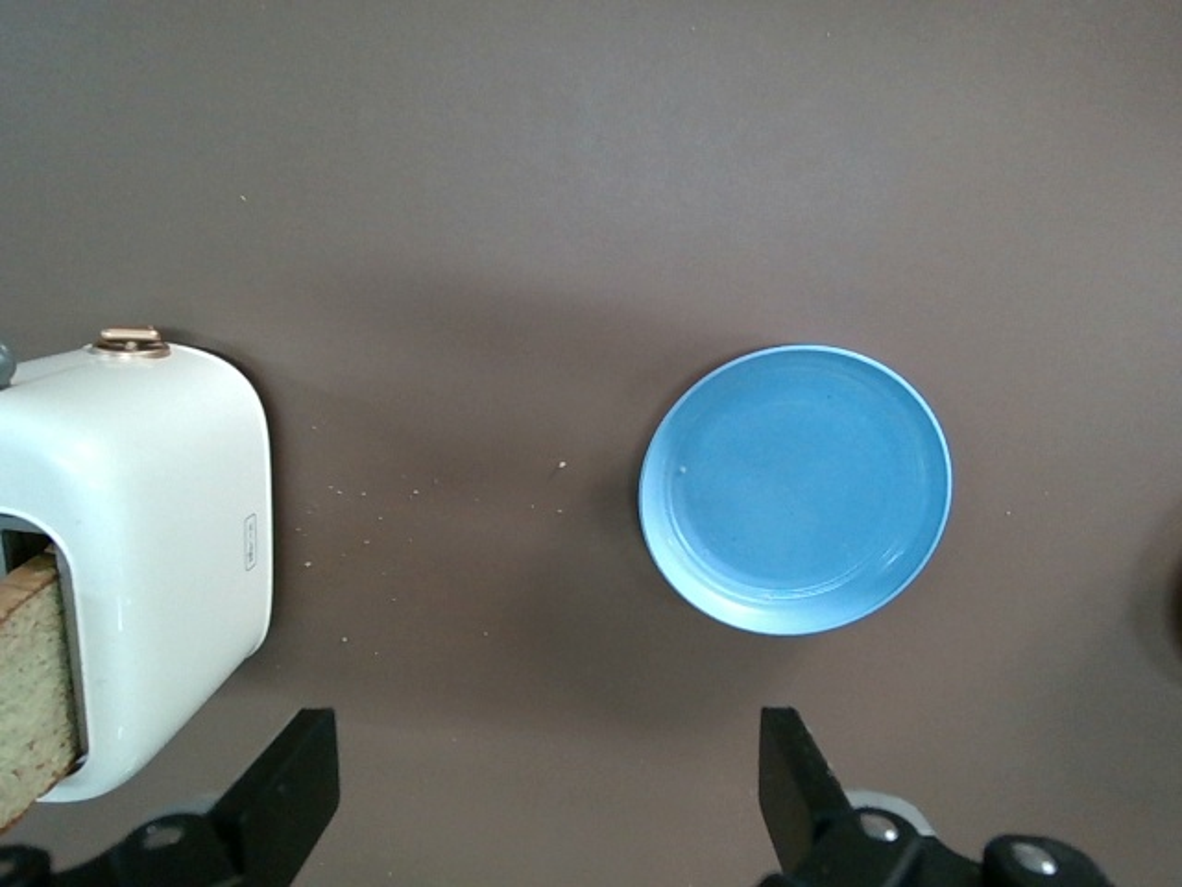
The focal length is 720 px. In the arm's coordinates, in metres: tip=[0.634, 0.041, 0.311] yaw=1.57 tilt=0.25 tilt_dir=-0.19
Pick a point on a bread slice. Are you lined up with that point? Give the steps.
Bread slice: pixel (39, 725)
Going straight down, the gripper lands at: (602, 387)
Error right in the picture ≈ -0.268 m
Error up in the picture ≈ -0.118 m
Picture right, in the arm's axes = (cos(yaw), sin(yaw)) = (cos(1.57), sin(1.57)) = (0.001, 1.000)
Picture up, in the arm's axes = (-sin(yaw), cos(yaw)) = (-1.000, 0.001)
Move = error right × picture right + error up × picture up = -0.268 × (0.001, 1.000) + (-0.118) × (-1.000, 0.001) = (0.118, -0.268) m
Target = tip + move = (0.634, 0.041) + (0.118, -0.268) = (0.752, -0.227) m
Length of the move = √(0.118² + (-0.268)²) = 0.293 m
Lined up (within 0.02 m)? 0.293 ≥ 0.02, so no
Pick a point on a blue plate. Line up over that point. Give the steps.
Blue plate: pixel (798, 470)
Going straight down, the gripper lands at: (602, 387)
Error right in the picture ≈ 0.129 m
Error up in the picture ≈ -0.056 m
Picture right, in the arm's axes = (cos(yaw), sin(yaw)) = (cos(1.57), sin(1.57)) = (0.001, 1.000)
Picture up, in the arm's axes = (-sin(yaw), cos(yaw)) = (-1.000, 0.001)
Move = error right × picture right + error up × picture up = 0.129 × (0.001, 1.000) + (-0.056) × (-1.000, 0.001) = (0.056, 0.129) m
Target = tip + move = (0.634, 0.041) + (0.056, 0.129) = (0.690, 0.170) m
Length of the move = √(0.056² + 0.129²) = 0.141 m
Lined up already (within 0.02 m)? 0.141 ≥ 0.02, so no
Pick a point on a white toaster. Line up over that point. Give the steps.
White toaster: pixel (133, 435)
Going straight down, the gripper lands at: (602, 387)
Error right in the picture ≈ -0.227 m
Error up in the picture ≈ 0.011 m (measured in the arm's xy plane; from this camera angle, the point appears below the landing spot)
Picture right, in the arm's axes = (cos(yaw), sin(yaw)) = (cos(1.57), sin(1.57)) = (0.001, 1.000)
Picture up, in the arm's axes = (-sin(yaw), cos(yaw)) = (-1.000, 0.001)
Move = error right × picture right + error up × picture up = -0.227 × (0.001, 1.000) + 0.011 × (-1.000, 0.001) = (-0.011, -0.227) m
Target = tip + move = (0.634, 0.041) + (-0.011, -0.227) = (0.623, -0.186) m
Length of the move = √((-0.011)² + (-0.227)²) = 0.227 m
Lined up already (within 0.02 m)? 0.227 ≥ 0.02, so no
